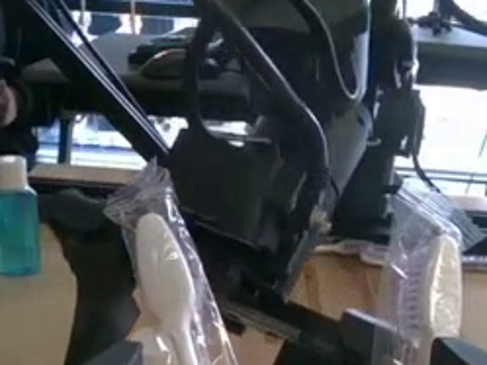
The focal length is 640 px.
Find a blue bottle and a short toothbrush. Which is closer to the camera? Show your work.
Blue bottle: pixel (14, 198), depth: about 45.7 cm
Short toothbrush: pixel (167, 285), depth: about 17.5 cm
Compare the depths: 17.5 < 45.7
Closer: short toothbrush
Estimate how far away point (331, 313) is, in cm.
45.9
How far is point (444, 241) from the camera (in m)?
0.182
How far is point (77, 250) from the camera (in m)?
0.269
